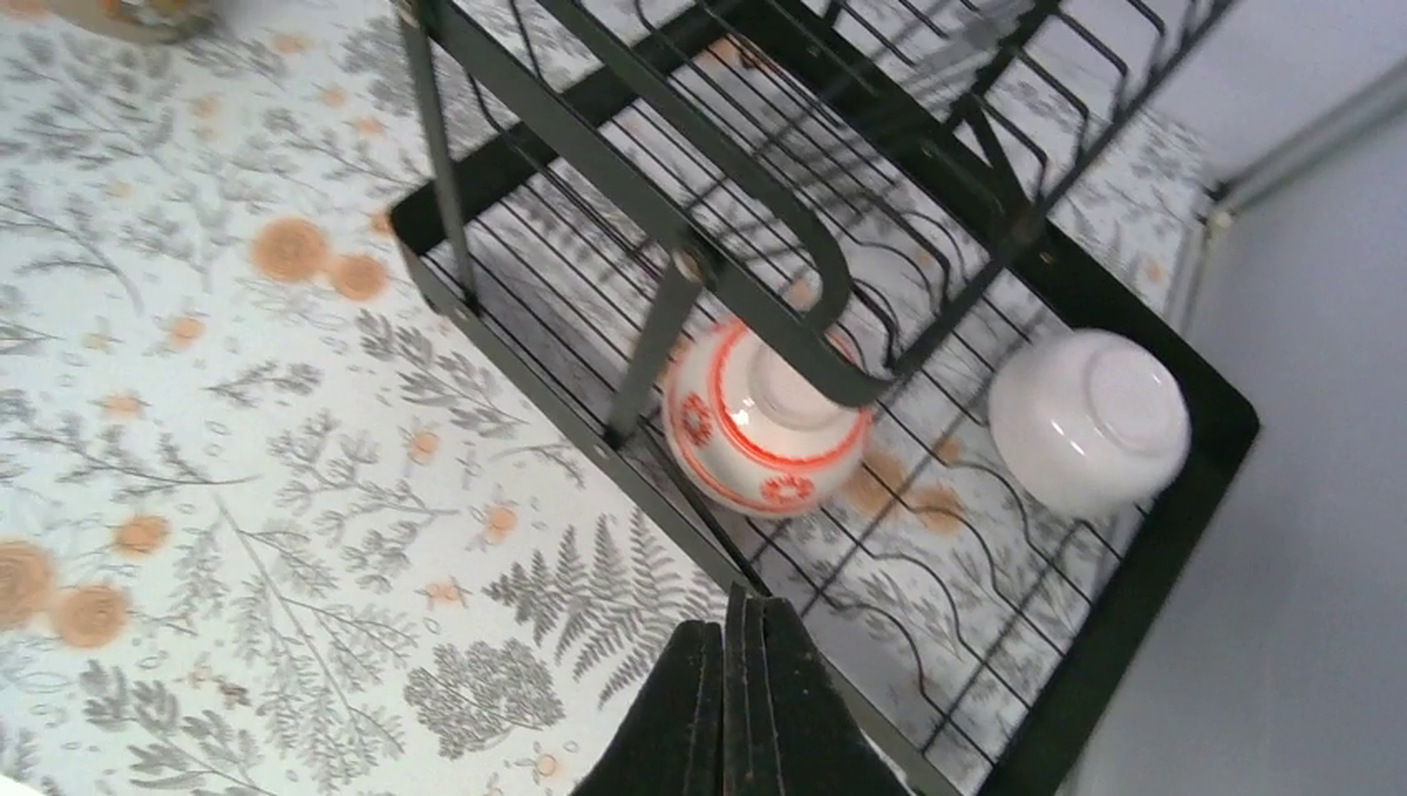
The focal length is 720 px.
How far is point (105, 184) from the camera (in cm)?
38.5
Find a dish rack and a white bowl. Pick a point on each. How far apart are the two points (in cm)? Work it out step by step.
Dish rack: pixel (798, 125), depth ≈ 48.3 cm
White bowl: pixel (1087, 410), depth ≈ 37.5 cm
Gap in the image plane ≈ 23.8 cm
Depth gap = 48.3 − 37.5 = 10.8 cm
Total distance = √(gap in the image plane² + depth gap²) = √(23.8² + 10.8²) = 26.1 cm
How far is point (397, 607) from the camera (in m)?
0.349
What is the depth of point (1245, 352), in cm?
48.7
